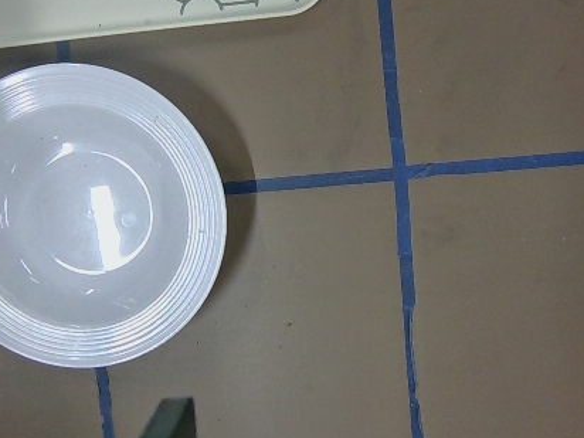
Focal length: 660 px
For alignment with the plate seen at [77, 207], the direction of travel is left.
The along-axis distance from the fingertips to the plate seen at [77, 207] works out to 0.34 m.
